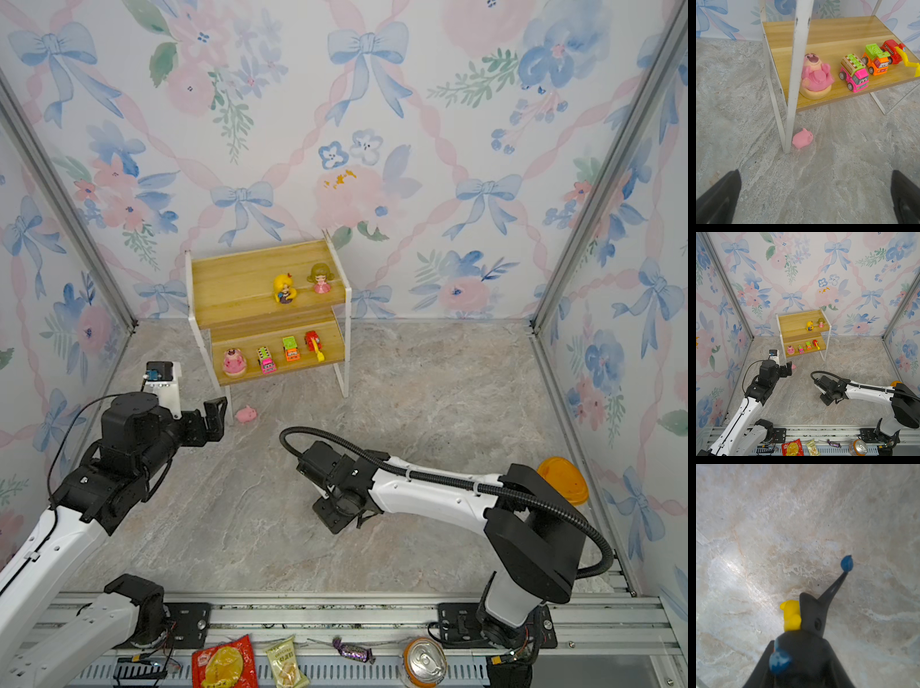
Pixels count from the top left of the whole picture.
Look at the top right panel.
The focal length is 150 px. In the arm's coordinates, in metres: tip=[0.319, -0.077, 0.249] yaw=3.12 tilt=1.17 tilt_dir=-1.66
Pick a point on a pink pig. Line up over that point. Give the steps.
Pink pig: at (802, 138)
Where the gripper would land: (792, 212)
Offset right in the picture: about 0.010 m
Offset up in the picture: about 0.116 m
Picture right, in the arm's axes = (cos(yaw), sin(yaw)) = (cos(3.12), sin(3.12)) = (-1.000, 0.022)
Picture up, in the arm's axes = (-sin(yaw), cos(yaw)) = (-0.022, -1.000)
Move = offset right * picture right + offset up * picture up = 0.010 * (-1.000, 0.022) + 0.116 * (-0.022, -1.000) = (-0.013, -0.116) m
Target = tip + move = (0.319, -0.077) + (-0.013, -0.116) = (0.306, -0.193) m
Distance to move = sqrt((-0.013)^2 + (-0.116)^2) = 0.117 m
Lined up before moving (within 0.02 m)? 0.117 >= 0.02, so no
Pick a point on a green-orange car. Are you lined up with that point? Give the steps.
Green-orange car: at (875, 61)
Where the gripper would land: (792, 212)
Offset right in the picture: about 0.115 m
Offset up in the picture: about 0.179 m
Picture right, in the arm's axes = (cos(yaw), sin(yaw)) = (cos(3.12), sin(3.12)) = (-1.000, 0.022)
Picture up, in the arm's axes = (-sin(yaw), cos(yaw)) = (-0.022, -1.000)
Move = offset right * picture right + offset up * picture up = 0.115 * (-1.000, 0.022) + 0.179 * (-0.022, -1.000) = (-0.119, -0.176) m
Target = tip + move = (0.319, -0.077) + (-0.119, -0.176) = (0.200, -0.253) m
Distance to move = sqrt((-0.119)^2 + (-0.176)^2) = 0.212 m
Lined up (within 0.02 m)? 0.212 >= 0.02, so no
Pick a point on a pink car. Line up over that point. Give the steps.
Pink car: at (854, 75)
Where the gripper would land: (792, 212)
Offset right in the picture: about 0.070 m
Offset up in the picture: about 0.140 m
Picture right, in the arm's axes = (cos(yaw), sin(yaw)) = (cos(3.12), sin(3.12)) = (-1.000, 0.022)
Picture up, in the arm's axes = (-sin(yaw), cos(yaw)) = (-0.022, -1.000)
Move = offset right * picture right + offset up * picture up = 0.070 * (-1.000, 0.022) + 0.140 * (-0.022, -1.000) = (-0.073, -0.138) m
Target = tip + move = (0.319, -0.077) + (-0.073, -0.138) = (0.246, -0.215) m
Distance to move = sqrt((-0.073)^2 + (-0.138)^2) = 0.156 m
Lined up before moving (within 0.02 m)? 0.156 >= 0.02, so no
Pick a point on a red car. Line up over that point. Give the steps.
Red car: at (893, 51)
Where the gripper would land: (792, 212)
Offset right in the picture: about 0.159 m
Offset up in the picture: about 0.211 m
Picture right, in the arm's axes = (cos(yaw), sin(yaw)) = (cos(3.12), sin(3.12)) = (-1.000, 0.022)
Picture up, in the arm's axes = (-sin(yaw), cos(yaw)) = (-0.022, -1.000)
Move = offset right * picture right + offset up * picture up = 0.159 * (-1.000, 0.022) + 0.211 * (-0.022, -1.000) = (-0.164, -0.208) m
Target = tip + move = (0.319, -0.077) + (-0.164, -0.208) = (0.155, -0.285) m
Distance to move = sqrt((-0.164)^2 + (-0.208)^2) = 0.265 m
Lined up before moving (within 0.02 m)? 0.265 >= 0.02, so no
